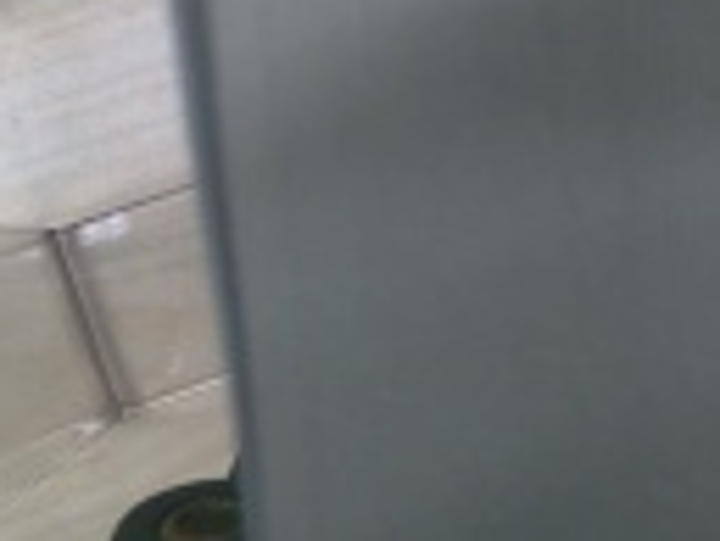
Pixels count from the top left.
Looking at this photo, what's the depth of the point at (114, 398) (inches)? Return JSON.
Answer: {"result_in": 11.4}
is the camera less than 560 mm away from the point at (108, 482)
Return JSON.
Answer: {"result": true}
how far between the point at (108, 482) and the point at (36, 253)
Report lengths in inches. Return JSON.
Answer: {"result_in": 2.2}
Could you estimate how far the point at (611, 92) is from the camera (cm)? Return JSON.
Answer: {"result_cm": 5.1}
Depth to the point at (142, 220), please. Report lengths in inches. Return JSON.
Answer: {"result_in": 11.3}
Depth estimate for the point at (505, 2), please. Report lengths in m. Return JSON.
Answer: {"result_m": 0.051}
